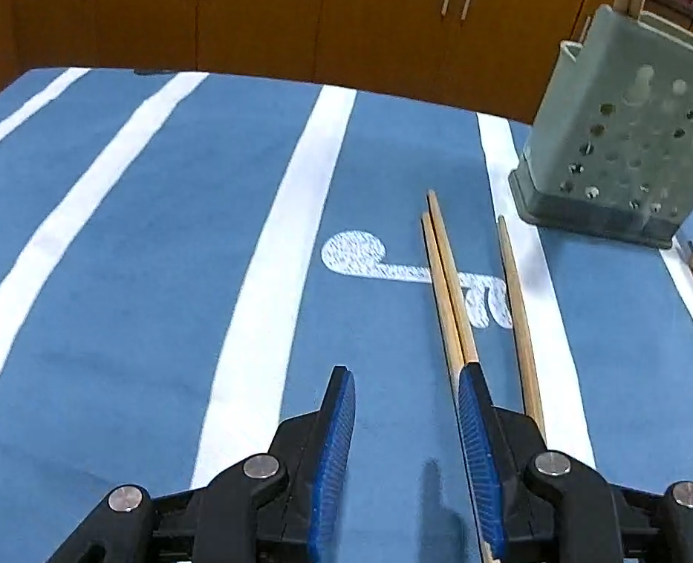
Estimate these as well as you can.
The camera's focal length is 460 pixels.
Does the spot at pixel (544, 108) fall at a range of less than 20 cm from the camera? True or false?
False.

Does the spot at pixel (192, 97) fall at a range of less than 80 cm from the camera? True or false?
True.

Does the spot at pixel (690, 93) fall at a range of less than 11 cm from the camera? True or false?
False.

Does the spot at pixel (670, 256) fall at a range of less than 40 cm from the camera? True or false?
True.

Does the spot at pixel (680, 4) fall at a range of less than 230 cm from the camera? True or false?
True.

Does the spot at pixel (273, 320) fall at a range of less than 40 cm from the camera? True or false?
True.

